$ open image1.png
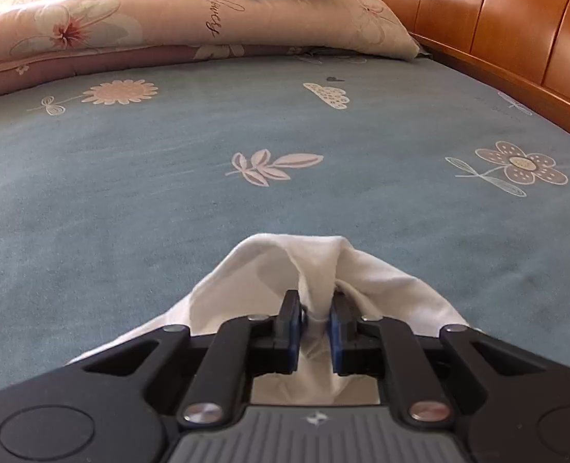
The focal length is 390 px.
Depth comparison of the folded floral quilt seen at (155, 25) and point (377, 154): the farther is the folded floral quilt seen at (155, 25).
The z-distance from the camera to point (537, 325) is 28 centimeters.
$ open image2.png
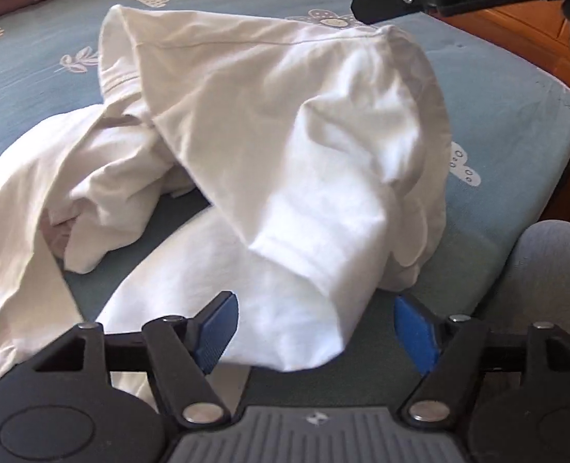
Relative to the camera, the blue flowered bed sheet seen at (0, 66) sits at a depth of 42 centimeters.
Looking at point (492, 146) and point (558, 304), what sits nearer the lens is point (558, 304).
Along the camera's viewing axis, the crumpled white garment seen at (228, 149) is 21 centimeters out.
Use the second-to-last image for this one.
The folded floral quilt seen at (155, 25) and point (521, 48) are 88 centimeters apart.
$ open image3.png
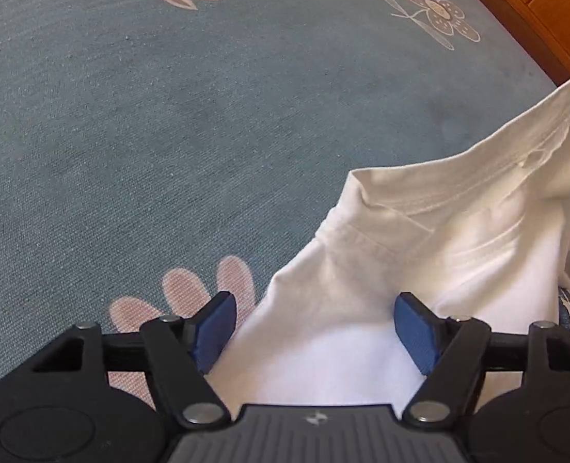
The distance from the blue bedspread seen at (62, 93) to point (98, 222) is 8 centimeters.
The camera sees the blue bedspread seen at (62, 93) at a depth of 17 centimeters.
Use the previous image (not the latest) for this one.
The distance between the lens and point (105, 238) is 23 centimeters.
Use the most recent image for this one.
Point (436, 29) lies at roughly 43 centimeters from the camera.
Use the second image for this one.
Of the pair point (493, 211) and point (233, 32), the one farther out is point (493, 211).
